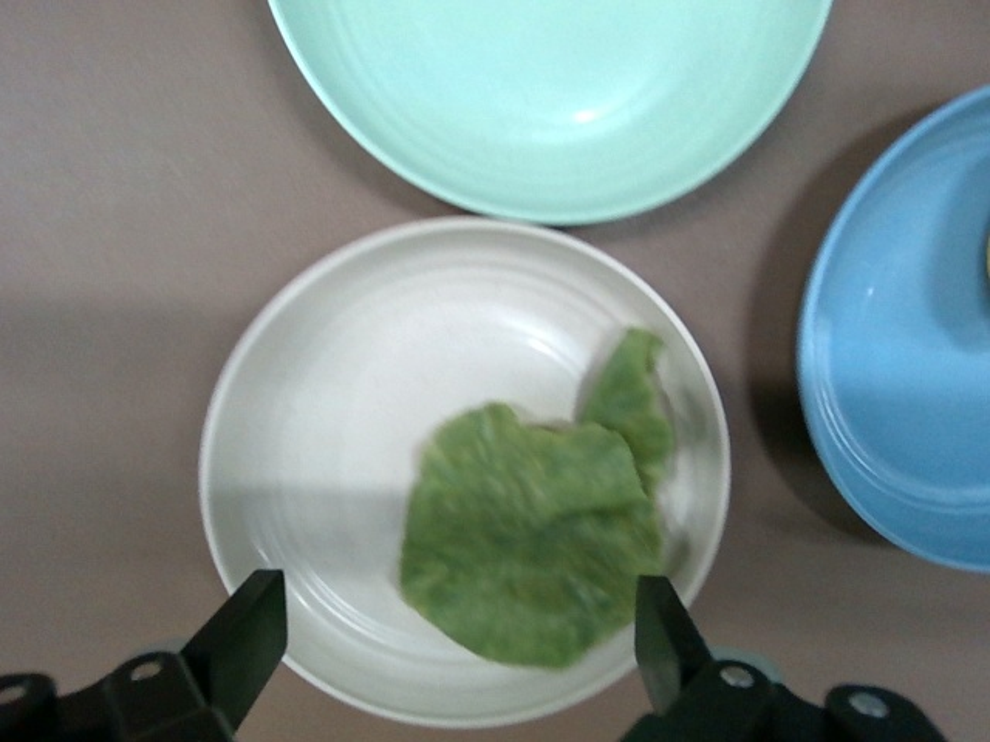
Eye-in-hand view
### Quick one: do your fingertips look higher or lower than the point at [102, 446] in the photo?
In the photo, the fingertips appear lower than the point at [102, 446].

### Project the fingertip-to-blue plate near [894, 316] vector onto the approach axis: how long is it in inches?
I'd say 3.5 inches.

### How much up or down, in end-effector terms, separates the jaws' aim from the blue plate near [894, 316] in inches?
About 3.2 inches up.

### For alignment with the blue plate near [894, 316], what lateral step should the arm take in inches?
Best guess: 6.8 inches right.

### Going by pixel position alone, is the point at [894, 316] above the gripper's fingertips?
Yes.

